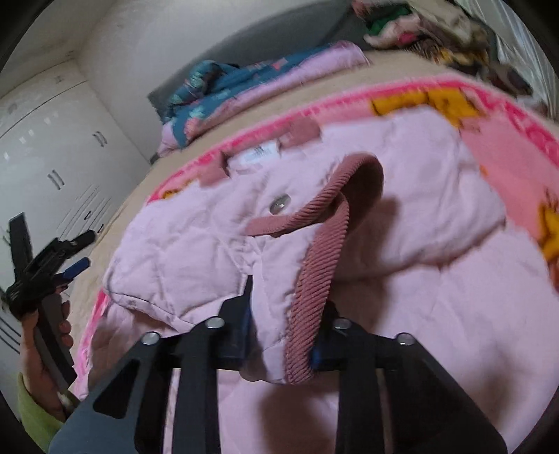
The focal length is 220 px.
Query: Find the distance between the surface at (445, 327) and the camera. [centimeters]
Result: ~8.5 centimeters
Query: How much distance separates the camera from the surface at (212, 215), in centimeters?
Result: ~18.2 centimeters
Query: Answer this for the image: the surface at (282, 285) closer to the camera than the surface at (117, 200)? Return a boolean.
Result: true
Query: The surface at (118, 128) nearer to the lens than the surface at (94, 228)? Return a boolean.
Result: false
